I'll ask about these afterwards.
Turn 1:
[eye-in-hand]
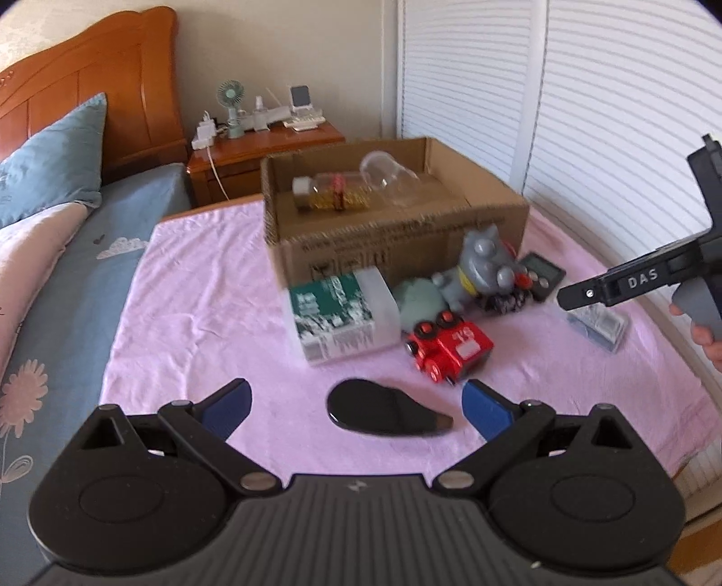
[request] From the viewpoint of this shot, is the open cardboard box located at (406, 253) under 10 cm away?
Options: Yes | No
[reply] No
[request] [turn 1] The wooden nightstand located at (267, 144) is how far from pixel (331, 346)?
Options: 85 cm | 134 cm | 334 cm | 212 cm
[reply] 85 cm
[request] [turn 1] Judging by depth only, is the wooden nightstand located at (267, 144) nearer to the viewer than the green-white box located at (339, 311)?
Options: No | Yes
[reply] No
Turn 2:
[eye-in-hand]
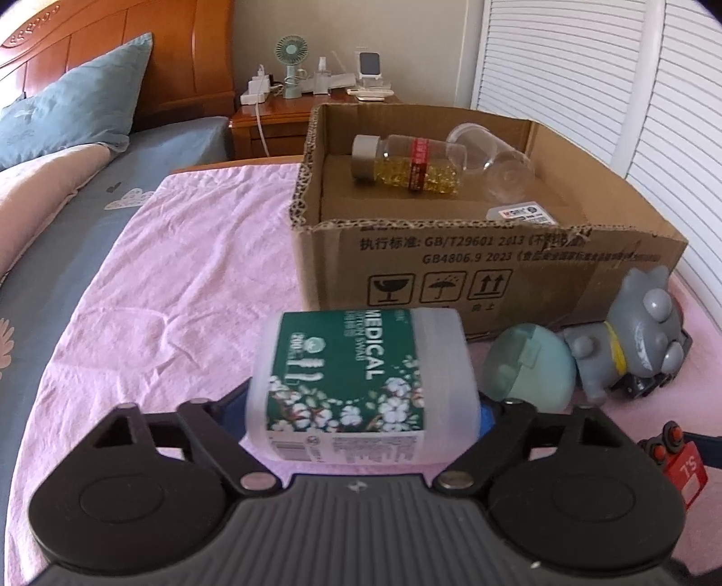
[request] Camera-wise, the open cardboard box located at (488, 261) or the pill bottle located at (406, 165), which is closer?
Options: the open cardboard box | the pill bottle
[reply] the open cardboard box
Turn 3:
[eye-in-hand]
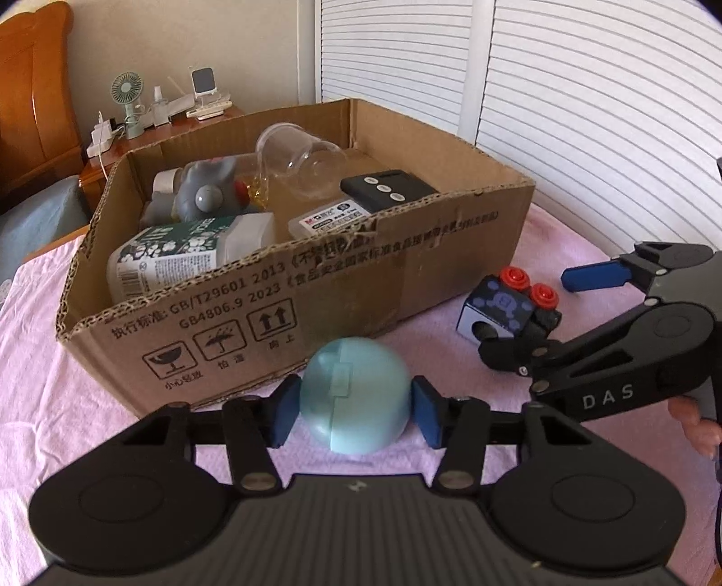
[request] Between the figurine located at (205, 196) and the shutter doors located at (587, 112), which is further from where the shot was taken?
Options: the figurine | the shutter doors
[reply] the shutter doors
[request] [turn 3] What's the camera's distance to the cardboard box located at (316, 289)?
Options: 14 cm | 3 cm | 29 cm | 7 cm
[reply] 14 cm
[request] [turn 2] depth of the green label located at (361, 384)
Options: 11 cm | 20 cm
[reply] 11 cm
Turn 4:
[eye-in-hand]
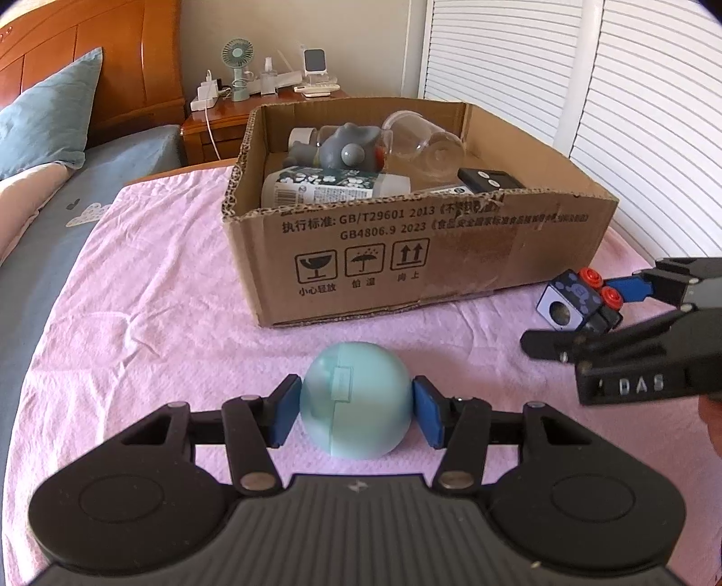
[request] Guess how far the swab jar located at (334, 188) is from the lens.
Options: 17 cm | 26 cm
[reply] 17 cm
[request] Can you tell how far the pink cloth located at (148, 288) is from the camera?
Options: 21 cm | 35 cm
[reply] 21 cm
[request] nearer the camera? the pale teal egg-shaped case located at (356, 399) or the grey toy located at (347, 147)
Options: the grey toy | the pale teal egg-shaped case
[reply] the pale teal egg-shaped case
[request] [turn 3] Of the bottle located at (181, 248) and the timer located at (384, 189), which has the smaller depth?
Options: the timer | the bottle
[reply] the bottle
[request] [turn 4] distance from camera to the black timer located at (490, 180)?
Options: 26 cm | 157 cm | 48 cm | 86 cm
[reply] 26 cm
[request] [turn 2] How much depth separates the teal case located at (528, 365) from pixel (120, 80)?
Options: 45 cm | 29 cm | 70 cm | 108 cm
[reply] 45 cm
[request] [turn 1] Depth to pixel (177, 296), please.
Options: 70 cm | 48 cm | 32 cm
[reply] 32 cm
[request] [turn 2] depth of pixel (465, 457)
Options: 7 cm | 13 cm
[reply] 7 cm
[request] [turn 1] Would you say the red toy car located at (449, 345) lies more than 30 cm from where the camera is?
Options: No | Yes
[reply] No
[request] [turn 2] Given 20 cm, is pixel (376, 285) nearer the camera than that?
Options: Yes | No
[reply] Yes
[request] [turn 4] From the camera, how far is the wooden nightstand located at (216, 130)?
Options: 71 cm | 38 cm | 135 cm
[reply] 71 cm
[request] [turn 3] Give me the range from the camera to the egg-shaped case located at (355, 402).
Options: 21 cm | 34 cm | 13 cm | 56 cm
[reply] 13 cm
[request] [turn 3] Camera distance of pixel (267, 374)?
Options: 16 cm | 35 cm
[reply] 16 cm
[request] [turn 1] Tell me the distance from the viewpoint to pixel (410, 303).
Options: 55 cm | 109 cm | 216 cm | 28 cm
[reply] 28 cm
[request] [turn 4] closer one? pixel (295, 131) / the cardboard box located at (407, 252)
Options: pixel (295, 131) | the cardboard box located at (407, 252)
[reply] the cardboard box located at (407, 252)
